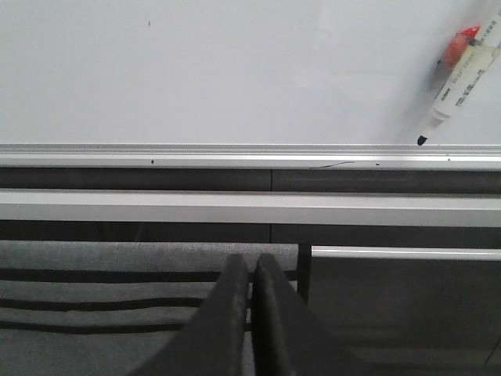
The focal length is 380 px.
1. If the end effector travels 10 centimetres straight along where it's pointed, does it stop short of the whiteboard near 173,72? Answer yes or no.
Yes.
2. how much further forward from the gripper tips to the marker near 481,54
Around 12.7 centimetres to go.
3. tell me up or down in the wrist image to point at the whiteboard near 173,72
Head up to aim at the whiteboard near 173,72.
